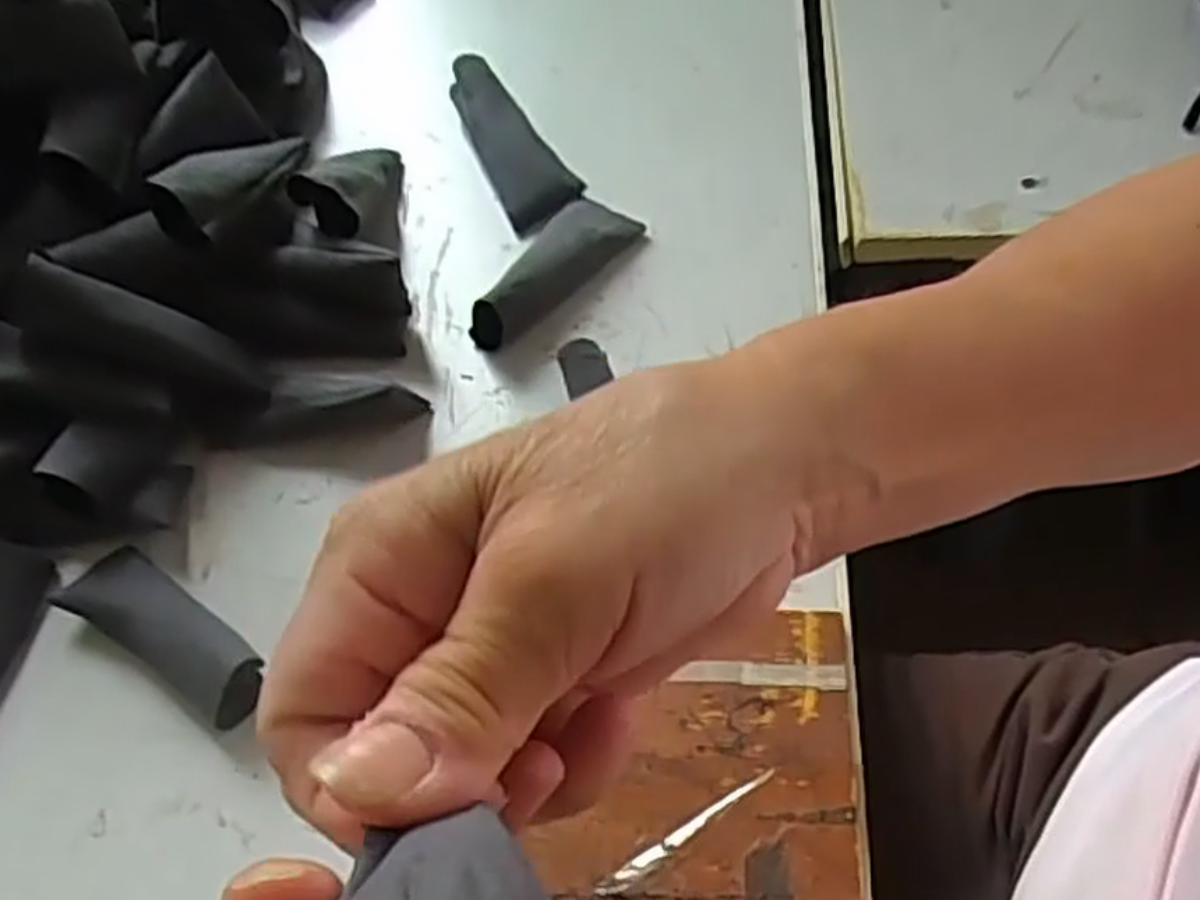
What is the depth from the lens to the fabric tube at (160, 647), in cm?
45.4
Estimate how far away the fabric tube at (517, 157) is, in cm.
56.9
